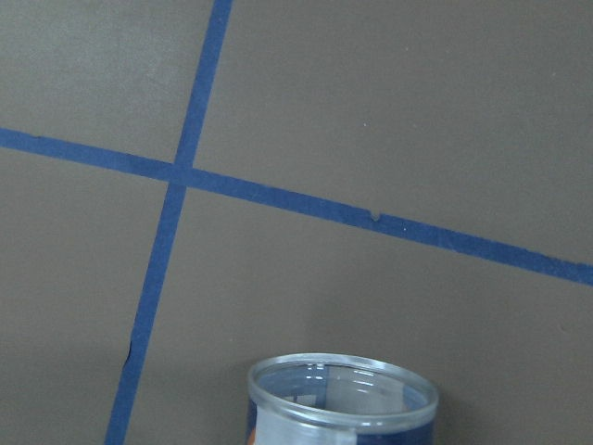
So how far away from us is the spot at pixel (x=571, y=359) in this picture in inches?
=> 8.3 inches
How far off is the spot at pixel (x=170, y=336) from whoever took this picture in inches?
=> 8.7 inches
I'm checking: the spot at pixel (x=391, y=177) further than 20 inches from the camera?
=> no
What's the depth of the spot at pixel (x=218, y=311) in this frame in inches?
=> 8.7 inches
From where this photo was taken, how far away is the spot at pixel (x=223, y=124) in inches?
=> 8.8 inches
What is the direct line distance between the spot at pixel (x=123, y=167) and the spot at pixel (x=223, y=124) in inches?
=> 2.3 inches
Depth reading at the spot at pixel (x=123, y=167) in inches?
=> 8.9 inches
